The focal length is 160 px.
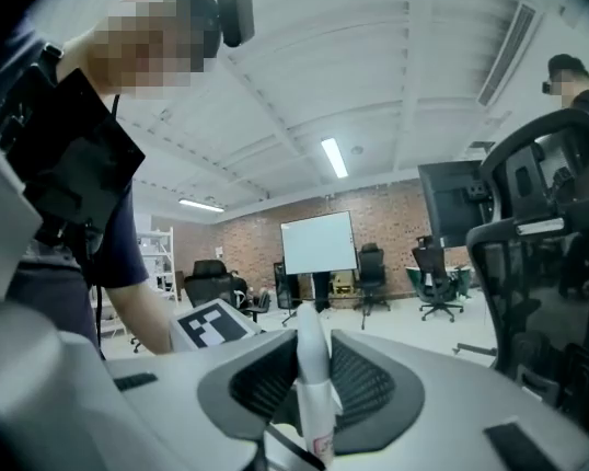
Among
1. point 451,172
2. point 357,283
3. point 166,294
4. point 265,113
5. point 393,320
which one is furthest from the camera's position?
point 166,294

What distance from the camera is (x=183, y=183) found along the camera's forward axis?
3.404m

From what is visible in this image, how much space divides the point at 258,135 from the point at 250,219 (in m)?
2.718

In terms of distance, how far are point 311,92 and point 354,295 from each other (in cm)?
324.0

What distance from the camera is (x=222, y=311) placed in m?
0.166

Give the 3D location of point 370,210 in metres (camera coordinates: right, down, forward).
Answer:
(1.619, -0.544, 3.292)

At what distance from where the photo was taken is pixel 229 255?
492.3 cm

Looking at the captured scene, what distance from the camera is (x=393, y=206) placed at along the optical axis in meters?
3.080

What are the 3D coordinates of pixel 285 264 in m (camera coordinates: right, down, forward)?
(-0.164, 0.497, 2.813)

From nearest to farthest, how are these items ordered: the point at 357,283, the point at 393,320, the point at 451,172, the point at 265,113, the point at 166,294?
the point at 451,172, the point at 265,113, the point at 393,320, the point at 357,283, the point at 166,294

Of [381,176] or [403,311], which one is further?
[381,176]

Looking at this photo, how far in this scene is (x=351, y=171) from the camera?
3.468 metres

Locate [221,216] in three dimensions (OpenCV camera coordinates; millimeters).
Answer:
(-2382, -632, 5254)

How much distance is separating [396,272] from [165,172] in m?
5.103

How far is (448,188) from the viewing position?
0.946 metres

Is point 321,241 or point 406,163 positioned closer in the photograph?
point 321,241

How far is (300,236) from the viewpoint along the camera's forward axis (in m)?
2.748

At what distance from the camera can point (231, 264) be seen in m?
4.848

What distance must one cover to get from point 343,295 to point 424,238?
1.810 meters

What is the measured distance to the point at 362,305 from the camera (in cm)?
267.0

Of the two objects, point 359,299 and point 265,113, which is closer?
point 265,113

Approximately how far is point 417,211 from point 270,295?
3.777 m

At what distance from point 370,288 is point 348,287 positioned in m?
0.507
